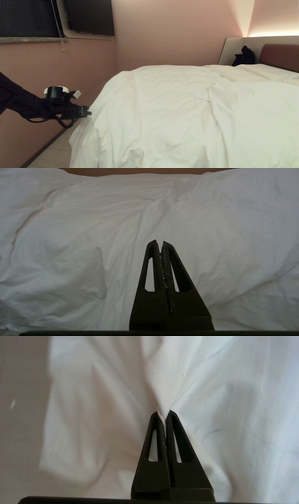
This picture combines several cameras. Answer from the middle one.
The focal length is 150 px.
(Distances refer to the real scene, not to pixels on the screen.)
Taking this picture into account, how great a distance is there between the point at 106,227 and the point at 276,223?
44.4 centimetres

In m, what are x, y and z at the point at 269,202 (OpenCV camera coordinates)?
(0.323, -0.137, 0.403)

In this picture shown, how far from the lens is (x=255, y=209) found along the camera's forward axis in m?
0.391

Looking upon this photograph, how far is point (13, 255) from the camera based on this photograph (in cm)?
41.4

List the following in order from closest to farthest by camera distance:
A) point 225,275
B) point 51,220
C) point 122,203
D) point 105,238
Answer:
1. point 225,275
2. point 105,238
3. point 51,220
4. point 122,203

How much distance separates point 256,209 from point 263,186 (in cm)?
12.0

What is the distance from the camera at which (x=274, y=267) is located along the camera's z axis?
33.3 centimetres

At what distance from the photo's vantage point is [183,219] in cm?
38.4

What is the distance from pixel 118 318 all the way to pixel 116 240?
0.632 feet

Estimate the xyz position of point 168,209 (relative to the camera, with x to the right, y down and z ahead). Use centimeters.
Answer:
(5.0, -12.2, 42.4)

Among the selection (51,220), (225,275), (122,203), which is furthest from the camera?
(122,203)

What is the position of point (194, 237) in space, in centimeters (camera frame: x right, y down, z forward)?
(10.2, -3.6, 35.0)

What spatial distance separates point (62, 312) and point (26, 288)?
115 mm

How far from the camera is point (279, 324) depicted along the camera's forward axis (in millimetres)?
387

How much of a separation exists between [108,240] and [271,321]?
0.481 meters

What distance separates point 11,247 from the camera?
0.437 meters

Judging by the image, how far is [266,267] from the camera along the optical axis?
0.332 m

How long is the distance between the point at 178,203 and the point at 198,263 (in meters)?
0.203

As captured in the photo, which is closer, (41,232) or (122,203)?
(41,232)

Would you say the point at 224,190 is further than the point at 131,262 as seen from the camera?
Yes

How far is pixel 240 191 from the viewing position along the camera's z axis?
443mm

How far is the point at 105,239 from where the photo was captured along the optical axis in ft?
1.326

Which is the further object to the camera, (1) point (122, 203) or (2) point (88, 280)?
(1) point (122, 203)
